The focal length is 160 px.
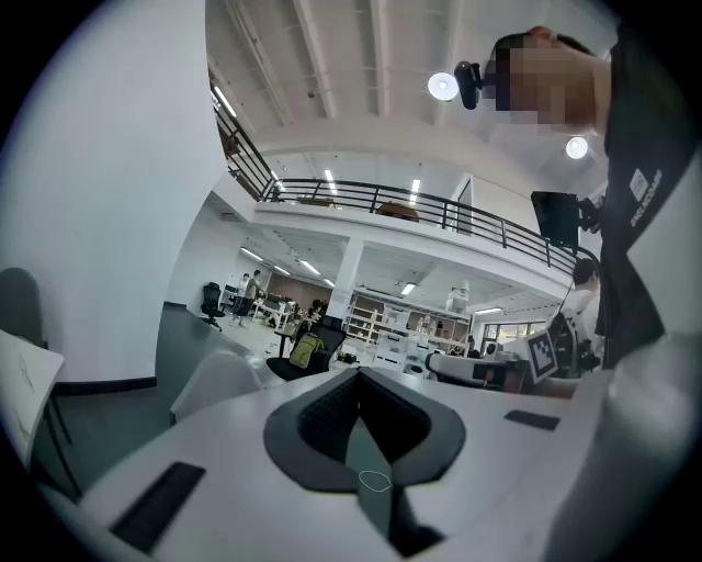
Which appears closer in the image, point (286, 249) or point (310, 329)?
point (310, 329)

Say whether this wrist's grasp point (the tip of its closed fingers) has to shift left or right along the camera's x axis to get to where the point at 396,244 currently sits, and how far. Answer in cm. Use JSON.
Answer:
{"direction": "right", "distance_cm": 64.8}

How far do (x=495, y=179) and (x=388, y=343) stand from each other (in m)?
4.568

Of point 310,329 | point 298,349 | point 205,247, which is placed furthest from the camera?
point 205,247

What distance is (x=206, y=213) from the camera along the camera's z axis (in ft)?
9.572

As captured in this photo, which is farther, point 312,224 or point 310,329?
point 312,224

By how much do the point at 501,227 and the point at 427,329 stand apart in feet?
8.687

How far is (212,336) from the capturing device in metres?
2.428

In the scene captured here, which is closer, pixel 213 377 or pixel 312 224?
pixel 213 377

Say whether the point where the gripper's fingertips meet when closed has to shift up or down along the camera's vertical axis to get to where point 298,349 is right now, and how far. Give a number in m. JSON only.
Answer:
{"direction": "down", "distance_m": 0.648}

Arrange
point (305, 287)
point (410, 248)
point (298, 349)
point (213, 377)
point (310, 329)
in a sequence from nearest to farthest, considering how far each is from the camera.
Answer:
point (213, 377)
point (298, 349)
point (310, 329)
point (410, 248)
point (305, 287)

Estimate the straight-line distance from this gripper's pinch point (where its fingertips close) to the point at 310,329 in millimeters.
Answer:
2076

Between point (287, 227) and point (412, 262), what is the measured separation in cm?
255.1

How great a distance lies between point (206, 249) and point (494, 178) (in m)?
7.207

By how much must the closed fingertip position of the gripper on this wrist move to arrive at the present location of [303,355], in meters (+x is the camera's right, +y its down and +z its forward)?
(-0.530, 0.686, 1.493)

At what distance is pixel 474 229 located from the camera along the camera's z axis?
2.684 metres

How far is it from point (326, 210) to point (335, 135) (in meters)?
2.521

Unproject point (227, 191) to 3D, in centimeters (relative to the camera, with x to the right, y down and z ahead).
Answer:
(-217.1, -159.4, 223.4)

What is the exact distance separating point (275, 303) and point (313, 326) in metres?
3.812

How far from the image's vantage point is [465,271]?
2.509 meters

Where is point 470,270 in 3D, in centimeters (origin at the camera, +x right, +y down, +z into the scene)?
(192.8, -22.1, 242.0)

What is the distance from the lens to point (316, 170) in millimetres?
5553

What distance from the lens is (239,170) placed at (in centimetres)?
264.9

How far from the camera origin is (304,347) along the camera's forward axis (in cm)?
166.1

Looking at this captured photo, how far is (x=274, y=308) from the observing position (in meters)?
5.212

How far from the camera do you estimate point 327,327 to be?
2.078 meters

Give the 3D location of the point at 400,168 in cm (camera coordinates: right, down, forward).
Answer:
(149.0, -364.8, 451.8)
